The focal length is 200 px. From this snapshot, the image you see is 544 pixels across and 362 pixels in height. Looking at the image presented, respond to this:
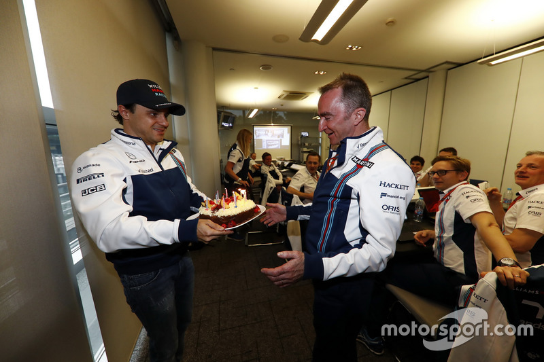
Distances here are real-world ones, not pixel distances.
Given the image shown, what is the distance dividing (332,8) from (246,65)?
3.42 m

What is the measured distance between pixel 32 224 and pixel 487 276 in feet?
7.05

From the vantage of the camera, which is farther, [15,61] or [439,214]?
[439,214]

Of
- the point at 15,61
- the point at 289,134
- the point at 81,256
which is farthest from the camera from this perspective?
the point at 289,134

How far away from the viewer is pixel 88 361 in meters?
1.13

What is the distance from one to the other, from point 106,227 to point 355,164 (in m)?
1.20

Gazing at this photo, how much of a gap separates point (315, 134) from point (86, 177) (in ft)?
39.7

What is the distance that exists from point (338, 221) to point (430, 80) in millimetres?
6973

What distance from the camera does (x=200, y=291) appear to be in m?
2.47

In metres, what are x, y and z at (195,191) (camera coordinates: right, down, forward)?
(-0.67, 0.10, 1.74)

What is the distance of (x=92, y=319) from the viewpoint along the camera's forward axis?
1.28m

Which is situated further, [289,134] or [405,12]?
[289,134]

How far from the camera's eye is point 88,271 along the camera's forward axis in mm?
1193

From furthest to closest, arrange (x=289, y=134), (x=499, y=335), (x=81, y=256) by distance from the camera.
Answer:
1. (x=289, y=134)
2. (x=81, y=256)
3. (x=499, y=335)

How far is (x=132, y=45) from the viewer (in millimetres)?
1932

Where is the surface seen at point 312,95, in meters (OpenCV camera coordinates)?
(1.58, -3.35, 7.77)

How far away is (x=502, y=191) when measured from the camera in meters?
4.55

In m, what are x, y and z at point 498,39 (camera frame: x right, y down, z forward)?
(4.46, -2.79, 3.90)

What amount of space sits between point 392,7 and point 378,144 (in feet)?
10.1

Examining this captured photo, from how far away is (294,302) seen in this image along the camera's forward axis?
90.7 inches

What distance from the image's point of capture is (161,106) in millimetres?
1151

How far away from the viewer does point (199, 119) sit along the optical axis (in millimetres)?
3916

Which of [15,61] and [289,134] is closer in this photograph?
[15,61]
